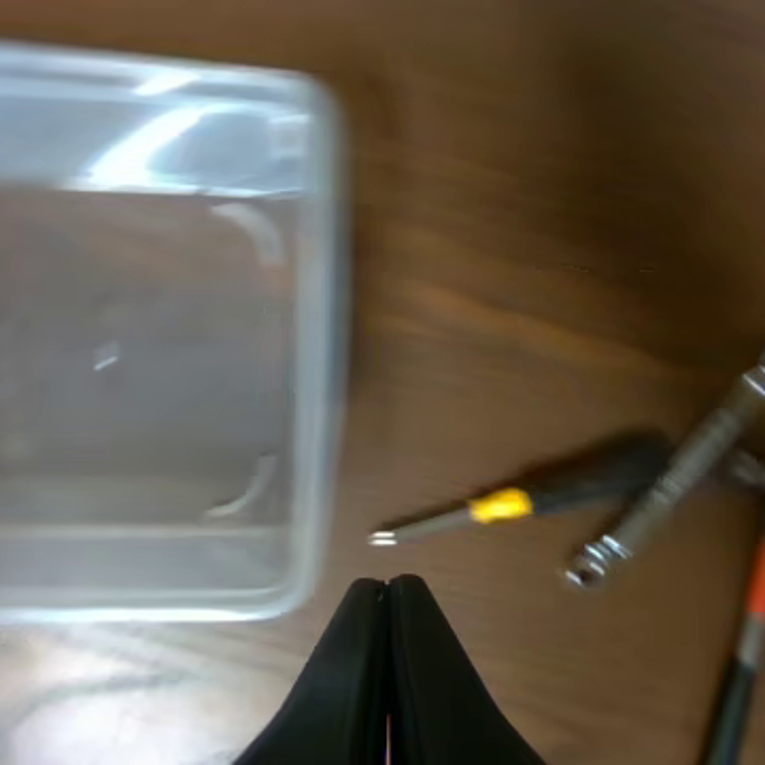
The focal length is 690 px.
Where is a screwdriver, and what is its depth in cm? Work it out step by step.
Location: (617, 468)
Edge pixels: (385, 545), (673, 449)
Apparent span = √((673 - 385)² + (545 - 449)²) = 304 px
Actual span ≈ 15.1 cm
Distance = focal length · actual span / apparent span = 690 · 15.1 / 304 = 34.3 cm
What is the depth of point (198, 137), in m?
0.329
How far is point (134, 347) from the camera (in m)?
0.321
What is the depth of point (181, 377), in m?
0.322
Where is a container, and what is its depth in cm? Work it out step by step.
Location: (26, 264)
Edge pixels: (24, 45), (24, 619)
Apparent span = 619 - 45 = 574 px
Actual span ≈ 26.6 cm
Distance = focal length · actual span / apparent span = 690 · 26.6 / 574 = 32.0 cm
